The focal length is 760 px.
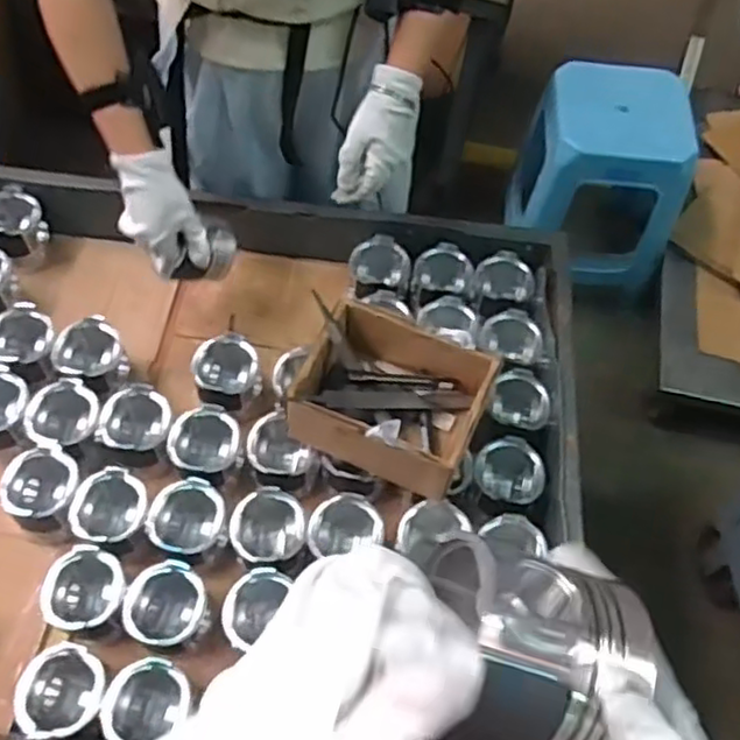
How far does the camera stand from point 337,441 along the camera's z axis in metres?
0.815

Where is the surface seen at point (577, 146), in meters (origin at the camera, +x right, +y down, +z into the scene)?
(0.397, -0.427, 1.460)

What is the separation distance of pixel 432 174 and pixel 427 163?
0.092 ft

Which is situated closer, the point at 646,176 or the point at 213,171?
the point at 213,171

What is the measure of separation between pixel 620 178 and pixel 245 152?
0.828 metres

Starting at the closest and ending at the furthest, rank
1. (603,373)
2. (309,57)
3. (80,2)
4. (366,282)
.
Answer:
(80,2), (309,57), (366,282), (603,373)

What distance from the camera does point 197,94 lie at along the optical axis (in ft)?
3.170

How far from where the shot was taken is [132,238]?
90.4 centimetres

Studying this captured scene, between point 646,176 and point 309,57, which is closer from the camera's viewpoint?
point 309,57

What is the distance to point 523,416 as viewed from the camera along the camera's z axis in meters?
0.963

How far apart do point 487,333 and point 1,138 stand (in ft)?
4.510

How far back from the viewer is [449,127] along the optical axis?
5.009 ft

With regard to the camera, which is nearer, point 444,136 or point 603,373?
point 444,136

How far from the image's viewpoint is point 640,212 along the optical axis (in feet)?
6.141

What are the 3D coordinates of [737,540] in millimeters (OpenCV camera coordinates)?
(631, 293, 1292)

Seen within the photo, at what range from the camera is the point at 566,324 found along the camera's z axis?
96.3 centimetres

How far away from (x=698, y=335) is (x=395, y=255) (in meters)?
0.842

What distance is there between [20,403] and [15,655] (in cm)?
27.9

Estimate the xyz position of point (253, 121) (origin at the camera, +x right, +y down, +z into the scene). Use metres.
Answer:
(-0.148, -0.316, 0.984)

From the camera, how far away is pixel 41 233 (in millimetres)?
1059

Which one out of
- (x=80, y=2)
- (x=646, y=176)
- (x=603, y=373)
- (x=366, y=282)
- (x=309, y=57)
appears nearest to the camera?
(x=80, y=2)

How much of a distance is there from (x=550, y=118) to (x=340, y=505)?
3.476 ft

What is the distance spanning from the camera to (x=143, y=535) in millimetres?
840
